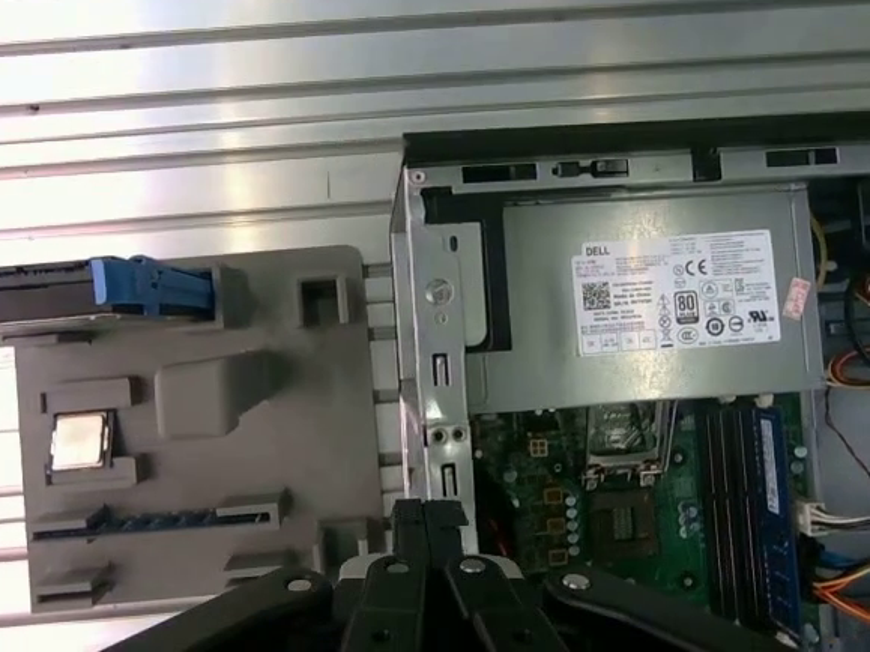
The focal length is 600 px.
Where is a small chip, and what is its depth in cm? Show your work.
Position in the image: (80, 434)
Edge pixels: (51, 441), (107, 441)
Apparent size = 107 − 51 = 56 px
Actual size ≈ 3.4 cm
Distance from the camera = focal length × actual size ÷ apparent size = 600 × 3.4 ÷ 56 = 36.4 cm
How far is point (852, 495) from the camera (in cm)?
37.8
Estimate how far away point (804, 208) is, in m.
0.22
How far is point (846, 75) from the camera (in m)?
0.39
